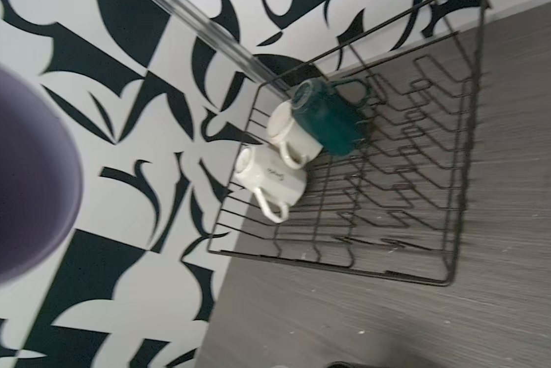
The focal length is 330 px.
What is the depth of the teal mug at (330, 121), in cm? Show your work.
Actual size ≈ 10.6 cm
Opposite edges: (330, 82), (330, 154)
Size in pixels = 154 − 82 = 72 px
Distance from the camera = focal length × actual size / size in pixels = 330 × 10.6 / 72 = 48.6 cm
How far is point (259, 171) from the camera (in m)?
0.541
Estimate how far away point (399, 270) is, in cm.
44.4
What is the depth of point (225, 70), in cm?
78.6
